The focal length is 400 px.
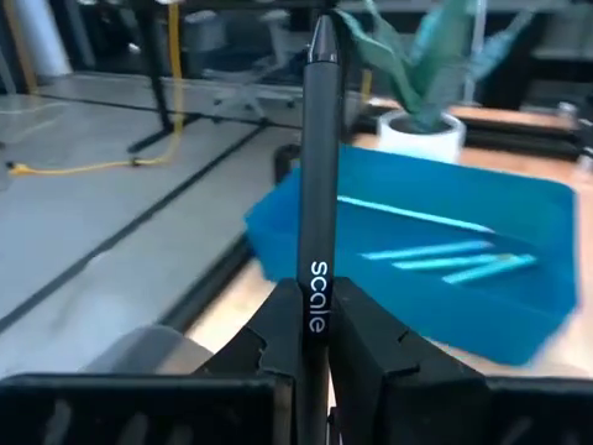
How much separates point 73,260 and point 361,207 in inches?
67.12

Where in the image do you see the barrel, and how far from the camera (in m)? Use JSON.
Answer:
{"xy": [319, 291], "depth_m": 0.096}

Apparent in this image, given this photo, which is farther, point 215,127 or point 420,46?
point 215,127

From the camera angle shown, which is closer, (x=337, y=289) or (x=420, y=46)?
(x=337, y=289)

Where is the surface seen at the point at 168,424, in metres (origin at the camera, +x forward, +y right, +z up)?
(0.035, -0.011, -0.018)

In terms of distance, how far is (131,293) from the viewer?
1.59 meters

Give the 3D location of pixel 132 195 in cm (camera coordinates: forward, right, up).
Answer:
(223.4, -93.5, 15.1)

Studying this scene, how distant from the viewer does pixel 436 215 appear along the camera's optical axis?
45.3cm

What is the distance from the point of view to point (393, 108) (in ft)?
2.28

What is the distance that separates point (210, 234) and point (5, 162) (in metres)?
1.84

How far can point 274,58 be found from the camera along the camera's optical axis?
2961 mm

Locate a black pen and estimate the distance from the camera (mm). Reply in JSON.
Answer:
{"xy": [321, 186], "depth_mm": 98}

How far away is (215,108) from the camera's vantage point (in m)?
3.30

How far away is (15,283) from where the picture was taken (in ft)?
5.41

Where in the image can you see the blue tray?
(545,297)

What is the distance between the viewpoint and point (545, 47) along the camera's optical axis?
817mm

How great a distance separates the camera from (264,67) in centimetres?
300.8

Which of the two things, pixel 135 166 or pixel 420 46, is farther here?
pixel 135 166

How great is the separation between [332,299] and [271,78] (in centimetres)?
317.2

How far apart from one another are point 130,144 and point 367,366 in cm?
308.7
